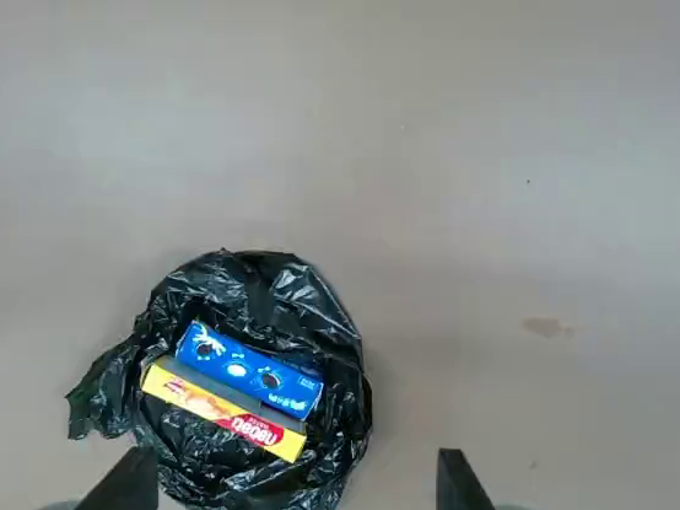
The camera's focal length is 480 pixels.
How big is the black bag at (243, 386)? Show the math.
Real span ≈ 35.9 cm
Opposite edges: (172, 496), (318, 272)
Span in the image = √((318 − 172)² + (496 − 272)²) = 267 px
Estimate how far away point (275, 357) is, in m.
0.578
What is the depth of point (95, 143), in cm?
57.4
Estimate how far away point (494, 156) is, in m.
0.589
